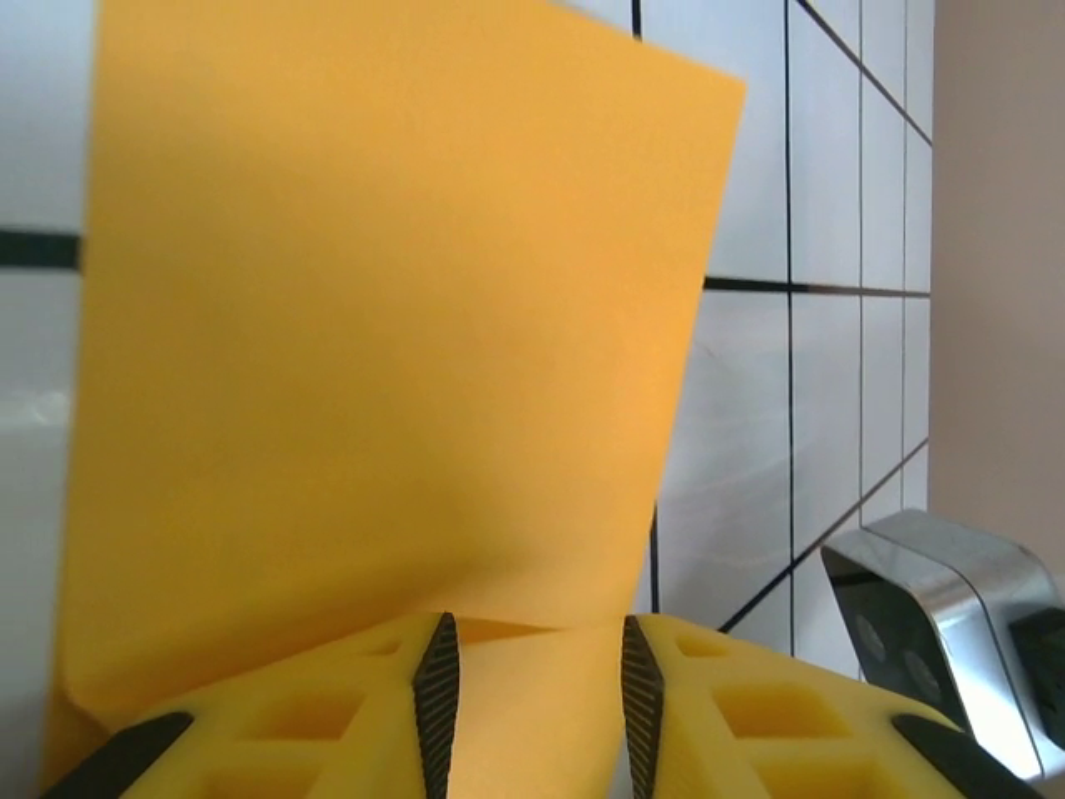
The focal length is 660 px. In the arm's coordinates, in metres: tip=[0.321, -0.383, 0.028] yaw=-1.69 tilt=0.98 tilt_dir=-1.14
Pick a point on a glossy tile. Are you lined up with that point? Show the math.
Glossy tile: pixel (723, 500)
Where the gripper would land if lowered straight down: (451, 617)
Gap right in the image: about 0.109 m
Gap up in the image: about 0.005 m
Image right, in the arm's axes = (cos(yaw), sin(yaw)) = (cos(-1.69), sin(-1.69)) = (-0.119, -0.993)
Image up, in the arm's axes = (-sin(yaw), cos(yaw)) = (0.993, -0.119)
Move = gap right * image right + gap up * image up = 0.109 * (-0.119, -0.993) + 0.005 * (0.993, -0.119) = (-0.008, -0.109) m
Goal = tip + move = (0.321, -0.383) + (-0.008, -0.109) = (0.313, -0.492) m
Length of the move = sqrt((-0.008)^2 + (-0.109)^2) = 0.109 m
Lined up (within 0.02 m)? 0.109 >= 0.02, so no
